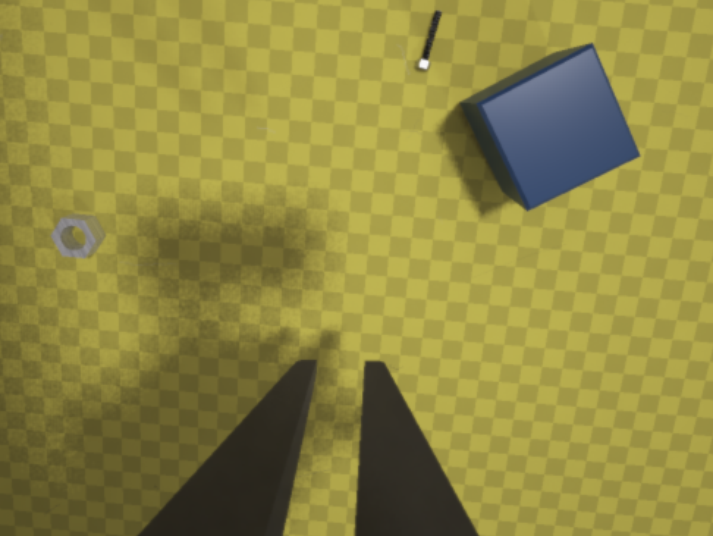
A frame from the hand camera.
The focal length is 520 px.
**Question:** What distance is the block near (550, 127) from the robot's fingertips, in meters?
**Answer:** 0.099 meters.

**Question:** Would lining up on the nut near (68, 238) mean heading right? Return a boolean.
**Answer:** False

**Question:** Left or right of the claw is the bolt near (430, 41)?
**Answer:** Right.

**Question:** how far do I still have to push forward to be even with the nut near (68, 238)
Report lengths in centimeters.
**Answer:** 6.7 centimeters.

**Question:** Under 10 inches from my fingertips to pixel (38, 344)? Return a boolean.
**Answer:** True

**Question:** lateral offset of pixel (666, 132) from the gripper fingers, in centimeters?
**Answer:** Right: 12.4 centimeters.

